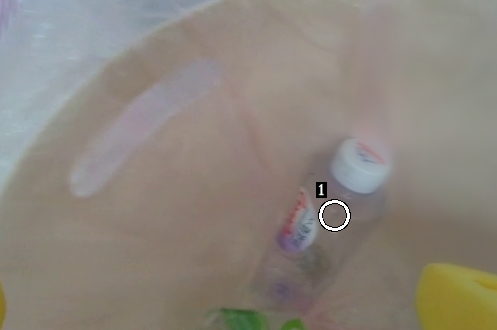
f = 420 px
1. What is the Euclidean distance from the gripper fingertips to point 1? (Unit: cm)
19.2 cm.
